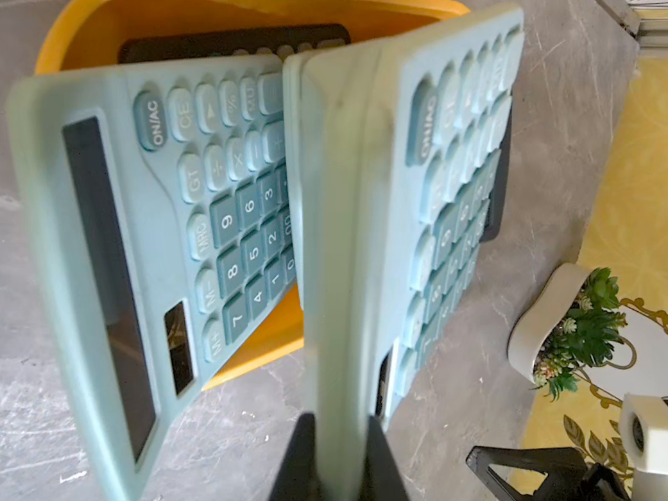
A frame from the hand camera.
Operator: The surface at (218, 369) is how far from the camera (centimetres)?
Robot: 18.8 cm.
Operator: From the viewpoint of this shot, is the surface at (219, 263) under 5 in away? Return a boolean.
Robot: False
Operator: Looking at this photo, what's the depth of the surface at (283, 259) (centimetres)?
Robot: 22.4 cm.
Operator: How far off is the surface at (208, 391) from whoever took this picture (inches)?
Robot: 11.3 in.
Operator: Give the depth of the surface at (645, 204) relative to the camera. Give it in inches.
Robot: 24.5 in.
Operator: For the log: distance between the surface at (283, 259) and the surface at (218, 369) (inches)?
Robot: 2.4 in.
